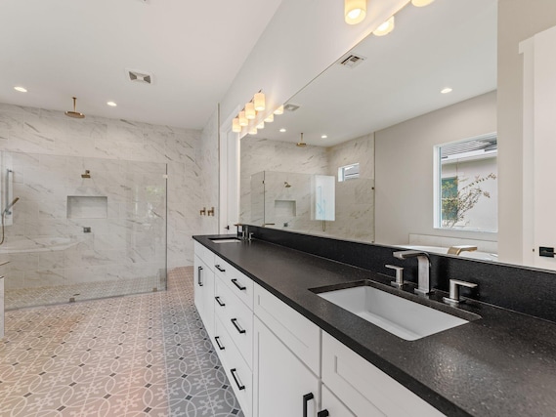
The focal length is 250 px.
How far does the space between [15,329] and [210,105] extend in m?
3.39

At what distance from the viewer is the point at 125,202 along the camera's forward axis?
4062 mm

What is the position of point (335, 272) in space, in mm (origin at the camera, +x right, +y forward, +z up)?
(290, 1287, -327)

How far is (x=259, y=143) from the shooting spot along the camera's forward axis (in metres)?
2.48

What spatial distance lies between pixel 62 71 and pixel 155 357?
125 inches

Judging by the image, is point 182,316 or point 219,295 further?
point 182,316

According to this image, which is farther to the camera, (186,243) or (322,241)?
(186,243)

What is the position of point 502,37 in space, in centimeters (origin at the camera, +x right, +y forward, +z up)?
(69, 79, 52)

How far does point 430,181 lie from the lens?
3.41ft

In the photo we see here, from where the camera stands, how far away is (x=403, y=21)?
1.08 m

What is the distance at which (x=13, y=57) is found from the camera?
8.20ft

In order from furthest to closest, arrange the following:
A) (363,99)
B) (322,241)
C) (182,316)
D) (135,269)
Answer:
(135,269)
(182,316)
(322,241)
(363,99)

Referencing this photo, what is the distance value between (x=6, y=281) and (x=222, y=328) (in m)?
3.67

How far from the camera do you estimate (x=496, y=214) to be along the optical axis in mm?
814

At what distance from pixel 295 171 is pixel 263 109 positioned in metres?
0.78

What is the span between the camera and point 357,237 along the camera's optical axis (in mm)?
1393

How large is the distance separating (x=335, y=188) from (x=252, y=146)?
1337mm

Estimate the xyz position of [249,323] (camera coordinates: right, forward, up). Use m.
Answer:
(-0.14, 1.24, -0.57)

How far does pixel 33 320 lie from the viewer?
256 centimetres

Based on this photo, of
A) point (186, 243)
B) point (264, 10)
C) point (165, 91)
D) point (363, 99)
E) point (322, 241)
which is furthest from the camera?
point (186, 243)

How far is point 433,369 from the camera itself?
1.66ft

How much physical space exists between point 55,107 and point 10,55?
1.48 metres

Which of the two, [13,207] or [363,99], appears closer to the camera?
[363,99]
